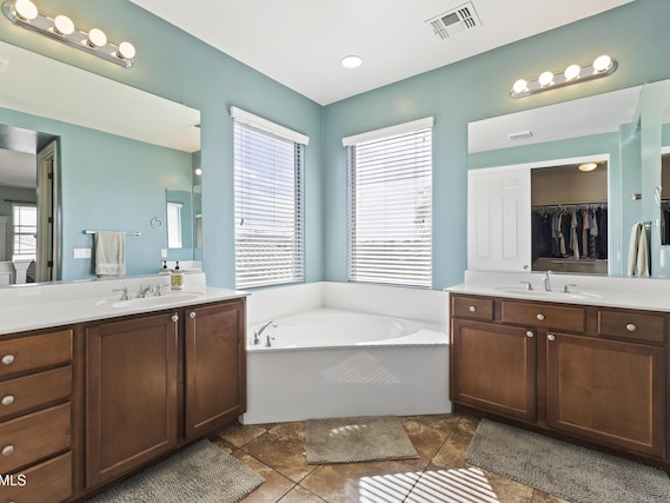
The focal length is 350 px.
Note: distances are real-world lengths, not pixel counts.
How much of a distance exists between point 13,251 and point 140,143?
3.00 feet

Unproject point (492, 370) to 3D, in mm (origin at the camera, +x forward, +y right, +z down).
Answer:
(2287, 1016, 771)

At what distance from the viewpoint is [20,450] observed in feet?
4.18

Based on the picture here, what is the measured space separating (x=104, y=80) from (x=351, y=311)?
2615 mm

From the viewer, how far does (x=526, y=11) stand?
226cm

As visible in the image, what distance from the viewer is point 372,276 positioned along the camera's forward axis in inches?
134

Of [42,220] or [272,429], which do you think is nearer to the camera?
[42,220]

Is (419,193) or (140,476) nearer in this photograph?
(140,476)

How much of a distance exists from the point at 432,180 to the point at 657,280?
1593mm

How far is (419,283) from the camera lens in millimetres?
3117

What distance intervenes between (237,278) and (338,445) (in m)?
1.45

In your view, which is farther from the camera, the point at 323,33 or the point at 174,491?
the point at 323,33

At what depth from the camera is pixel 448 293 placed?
2700 millimetres

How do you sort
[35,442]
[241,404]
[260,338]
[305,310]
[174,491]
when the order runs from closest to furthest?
[35,442]
[174,491]
[241,404]
[260,338]
[305,310]

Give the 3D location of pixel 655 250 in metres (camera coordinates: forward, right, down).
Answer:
(2.21, 1.96, -0.01)

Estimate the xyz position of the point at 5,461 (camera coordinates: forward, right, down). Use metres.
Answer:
(1.24, -1.24, 0.79)

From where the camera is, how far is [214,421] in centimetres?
203

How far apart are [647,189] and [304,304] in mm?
2666

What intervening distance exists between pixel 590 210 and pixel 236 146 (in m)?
2.60

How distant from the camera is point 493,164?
8.98 ft

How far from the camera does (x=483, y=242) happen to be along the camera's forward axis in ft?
9.03

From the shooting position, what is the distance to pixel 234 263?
108 inches

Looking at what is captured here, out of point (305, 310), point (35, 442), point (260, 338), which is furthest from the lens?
point (305, 310)
